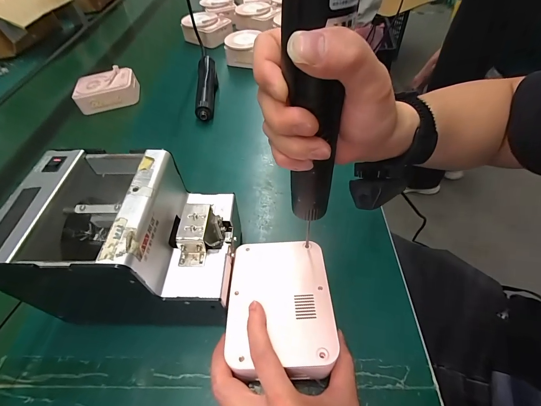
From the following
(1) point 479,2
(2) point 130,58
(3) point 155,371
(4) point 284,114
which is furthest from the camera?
(2) point 130,58

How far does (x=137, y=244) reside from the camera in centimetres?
20.4

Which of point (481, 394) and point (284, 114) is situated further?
point (481, 394)

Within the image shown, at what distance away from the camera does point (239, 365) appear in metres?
0.22

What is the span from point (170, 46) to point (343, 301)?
1052 mm

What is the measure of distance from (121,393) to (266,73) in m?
0.32

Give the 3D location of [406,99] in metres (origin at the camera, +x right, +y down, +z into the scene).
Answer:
(0.114, -0.087, 0.227)

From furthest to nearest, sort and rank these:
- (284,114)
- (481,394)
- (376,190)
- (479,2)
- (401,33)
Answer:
(401,33)
(479,2)
(481,394)
(376,190)
(284,114)

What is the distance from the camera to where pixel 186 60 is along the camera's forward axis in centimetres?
104.5

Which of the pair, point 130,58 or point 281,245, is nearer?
point 281,245

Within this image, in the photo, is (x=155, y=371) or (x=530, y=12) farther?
(x=530, y=12)

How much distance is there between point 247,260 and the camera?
0.30 metres

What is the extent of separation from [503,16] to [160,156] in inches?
36.88

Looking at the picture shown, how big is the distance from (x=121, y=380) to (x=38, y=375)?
8.6 centimetres

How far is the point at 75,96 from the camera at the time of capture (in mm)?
582

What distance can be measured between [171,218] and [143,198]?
6.7 cm

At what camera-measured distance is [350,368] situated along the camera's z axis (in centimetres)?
23.6

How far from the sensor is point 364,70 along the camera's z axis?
0.14 m

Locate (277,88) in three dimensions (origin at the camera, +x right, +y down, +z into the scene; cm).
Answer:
(0.4, -6.8, 16.1)

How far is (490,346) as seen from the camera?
357 millimetres

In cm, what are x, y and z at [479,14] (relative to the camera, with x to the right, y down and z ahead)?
(53.2, -47.9, 68.9)

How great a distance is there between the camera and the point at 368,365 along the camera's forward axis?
10.59 inches

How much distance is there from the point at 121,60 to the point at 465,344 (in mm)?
1255
